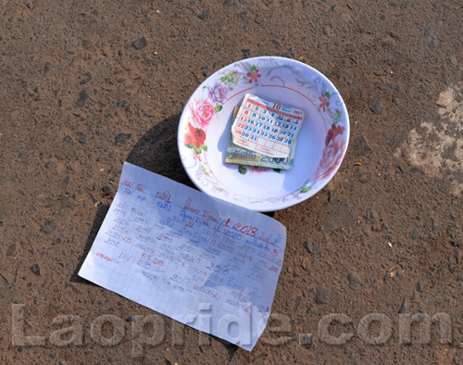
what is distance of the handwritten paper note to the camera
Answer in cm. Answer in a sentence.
It's 71.8 centimetres away.

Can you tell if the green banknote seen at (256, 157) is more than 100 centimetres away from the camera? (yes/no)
No.

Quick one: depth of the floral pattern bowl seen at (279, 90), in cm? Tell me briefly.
74.2 centimetres, roughly.

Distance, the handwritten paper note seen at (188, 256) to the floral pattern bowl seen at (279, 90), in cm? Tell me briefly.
About 21.3 centimetres apart.

